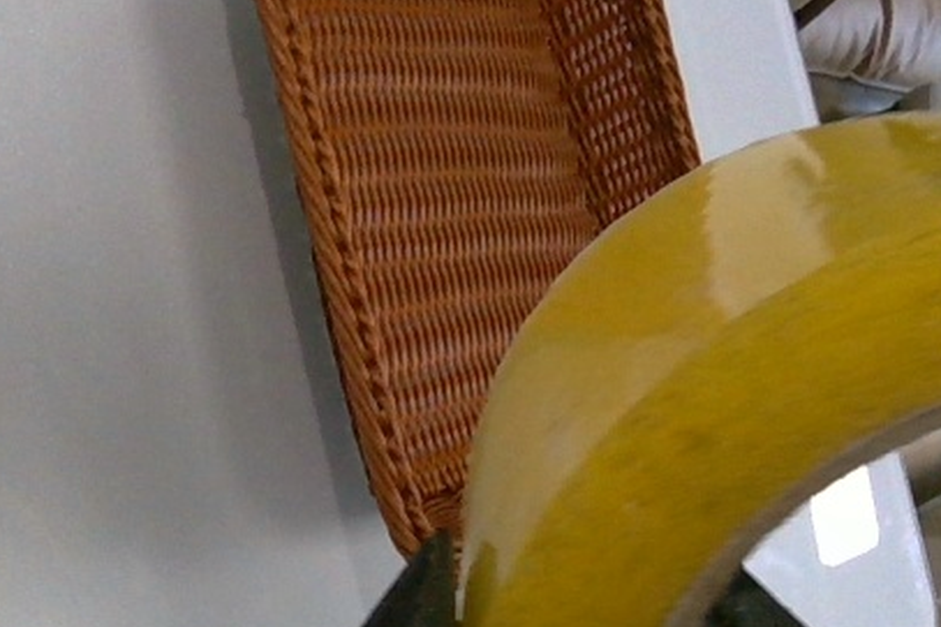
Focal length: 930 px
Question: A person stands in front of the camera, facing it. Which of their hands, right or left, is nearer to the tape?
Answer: left

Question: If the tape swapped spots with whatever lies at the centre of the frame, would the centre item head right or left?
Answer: right

